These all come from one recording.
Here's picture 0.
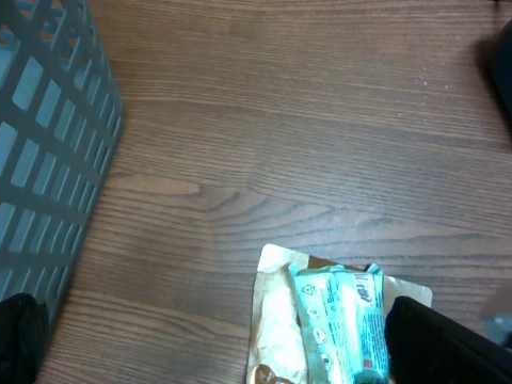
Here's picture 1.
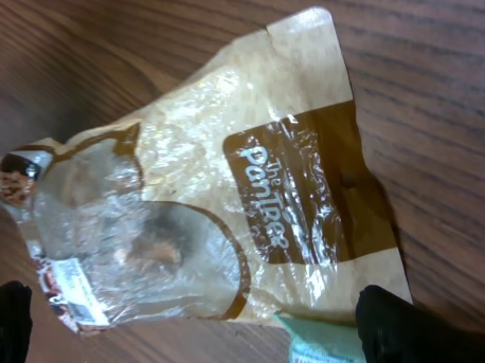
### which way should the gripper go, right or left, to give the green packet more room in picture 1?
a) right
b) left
b

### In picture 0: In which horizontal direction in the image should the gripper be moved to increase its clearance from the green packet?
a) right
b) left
b

